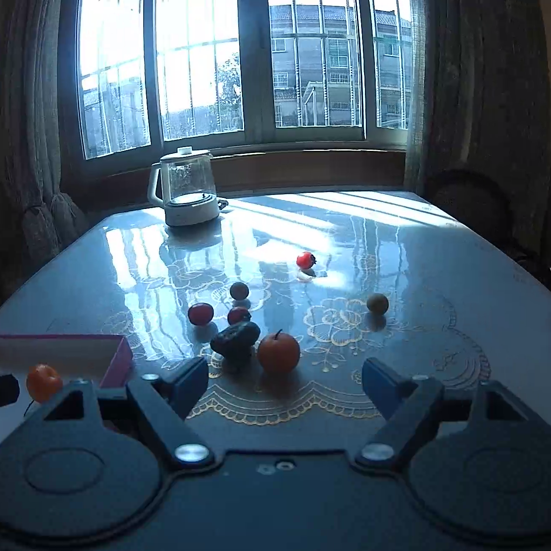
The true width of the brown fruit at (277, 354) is 3.8 centimetres.
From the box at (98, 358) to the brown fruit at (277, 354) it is 20.0 centimetres.
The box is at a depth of 29.4 centimetres.
